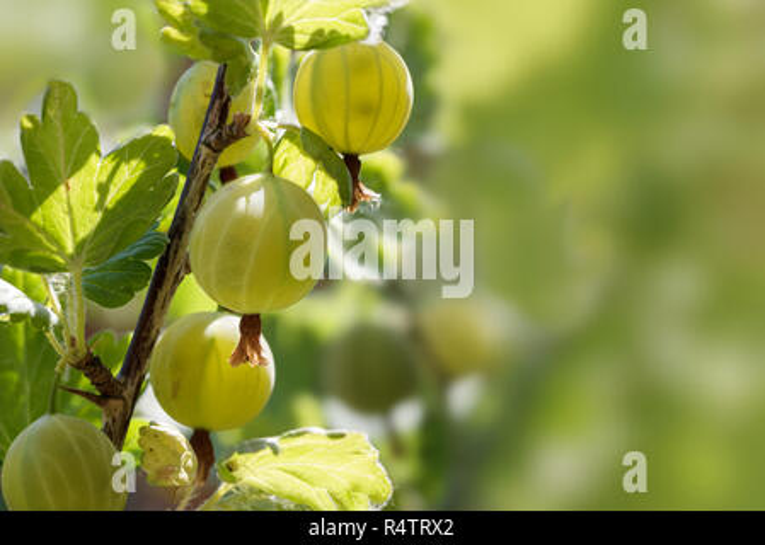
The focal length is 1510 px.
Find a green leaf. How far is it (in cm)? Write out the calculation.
Position in the image: (307, 474)
Endpoints: (220, 476), (385, 472)
Size in pixels = sqrt((385 - 220)^2 + (476 - 472)^2) = 165 px
Real size: about 2.3 cm
Distance = focal length * real size / size in pixels = 1510 * 2.3 / 165 = 21.0 cm
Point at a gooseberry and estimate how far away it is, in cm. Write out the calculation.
Position in the image: (253, 244)
Endpoints: (234, 310), (275, 176)
Size in pixels = sqrt((275 - 234)^2 + (310 - 176)^2) = 140 px
Real size: about 1.7 cm
Distance = focal length * real size / size in pixels = 1510 * 1.7 / 140 = 18.3 cm
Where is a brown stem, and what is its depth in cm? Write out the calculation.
Position in the image: (172, 256)
Endpoints: (111, 440), (224, 65)
Size in pixels = sqrt((224 - 111)^2 + (440 - 65)^2) = 392 px
Real size: about 5.3 cm
Distance = focal length * real size / size in pixels = 1510 * 5.3 / 392 = 20.4 cm
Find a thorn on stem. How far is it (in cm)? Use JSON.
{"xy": [91, 397], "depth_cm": 20.0}
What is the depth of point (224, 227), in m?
0.187
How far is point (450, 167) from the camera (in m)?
0.284
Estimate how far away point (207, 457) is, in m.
0.212
